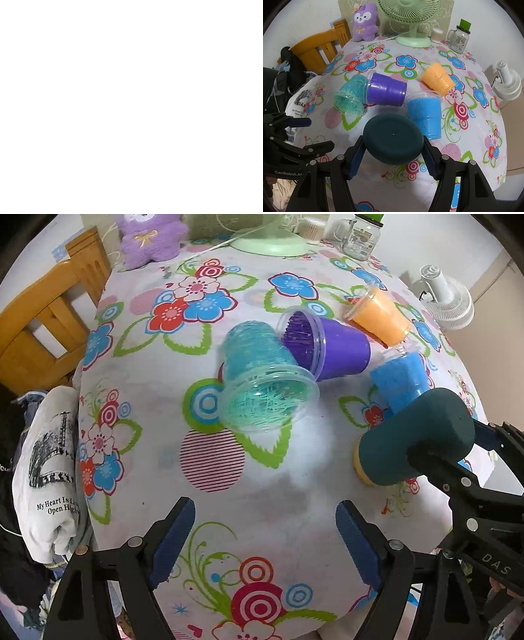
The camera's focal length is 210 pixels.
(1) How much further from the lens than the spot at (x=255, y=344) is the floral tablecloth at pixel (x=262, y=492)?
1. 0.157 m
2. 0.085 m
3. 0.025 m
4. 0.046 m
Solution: 3.
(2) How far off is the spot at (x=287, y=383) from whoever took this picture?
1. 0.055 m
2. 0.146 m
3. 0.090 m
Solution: 2.
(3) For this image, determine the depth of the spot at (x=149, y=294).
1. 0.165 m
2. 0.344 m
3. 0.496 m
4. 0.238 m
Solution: 4.
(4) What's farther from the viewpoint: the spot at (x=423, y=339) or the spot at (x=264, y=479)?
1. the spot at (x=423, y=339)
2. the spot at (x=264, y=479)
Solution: 1.
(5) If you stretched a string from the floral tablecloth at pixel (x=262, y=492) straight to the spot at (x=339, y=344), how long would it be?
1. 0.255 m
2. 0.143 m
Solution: 2.
